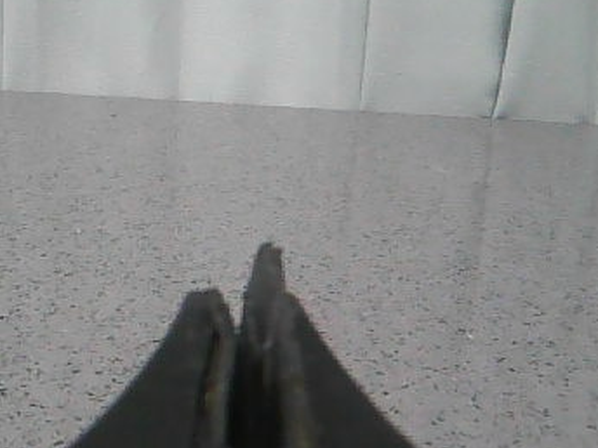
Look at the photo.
The z-distance from the camera to the spot at pixel x=44, y=276 is 39.8 cm.
The spot at pixel x=21, y=40 is at a depth of 73.2 cm.
Between the spot at pixel x=53, y=405 and the spot at pixel x=245, y=405, the object deeper in the scene is the spot at pixel x=53, y=405.
